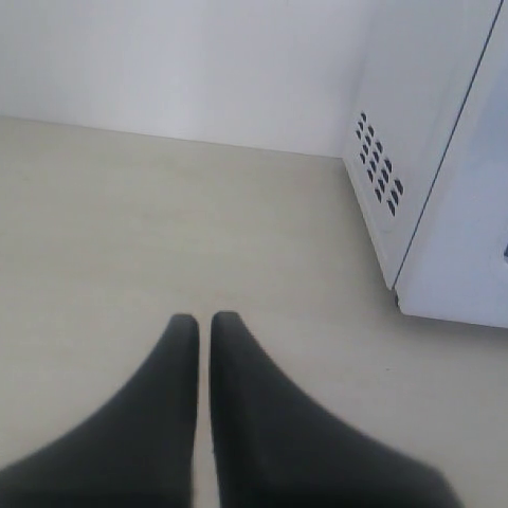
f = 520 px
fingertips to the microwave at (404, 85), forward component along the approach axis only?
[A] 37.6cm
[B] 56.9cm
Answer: [A]
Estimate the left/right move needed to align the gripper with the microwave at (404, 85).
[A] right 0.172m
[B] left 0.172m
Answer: [A]
